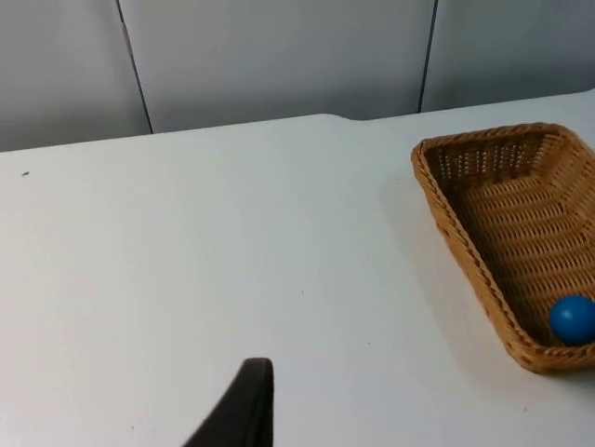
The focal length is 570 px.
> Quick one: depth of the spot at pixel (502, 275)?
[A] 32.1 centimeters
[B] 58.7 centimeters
B
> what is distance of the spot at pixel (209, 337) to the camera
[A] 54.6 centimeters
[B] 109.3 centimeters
A
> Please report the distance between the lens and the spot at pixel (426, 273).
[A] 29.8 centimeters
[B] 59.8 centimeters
B
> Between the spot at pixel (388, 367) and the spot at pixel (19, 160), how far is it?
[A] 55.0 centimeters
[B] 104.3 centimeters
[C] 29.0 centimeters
A
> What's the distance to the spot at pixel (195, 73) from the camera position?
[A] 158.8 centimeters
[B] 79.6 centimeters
B
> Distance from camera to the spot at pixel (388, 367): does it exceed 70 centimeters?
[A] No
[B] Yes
A
